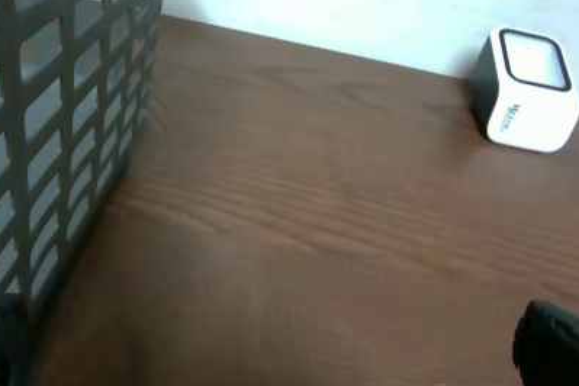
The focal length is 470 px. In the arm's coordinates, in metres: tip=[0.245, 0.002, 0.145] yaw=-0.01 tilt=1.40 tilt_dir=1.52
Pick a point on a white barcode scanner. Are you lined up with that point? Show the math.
White barcode scanner: pixel (526, 97)
Where the gripper would land if it went straight down: below the image
Gap right in the image ≈ 0.258 m
Gap up in the image ≈ 0.353 m
Image right, in the arm's axes = (cos(yaw), sin(yaw)) = (cos(-0.01), sin(-0.01)) = (1.000, -0.010)
Image up, in the arm's axes = (-sin(yaw), cos(yaw)) = (0.010, 1.000)
Move = gap right × image right + gap up × image up = 0.258 × (1.000, -0.010) + 0.353 × (0.010, 1.000) = (0.262, 0.350) m
Target = tip + move = (0.245, 0.002) + (0.262, 0.350) = (0.507, 0.352) m
Distance to move = √(0.262² + 0.350²) = 0.437 m
Lined up (within 0.02 m)? 0.437 ≥ 0.02, so no
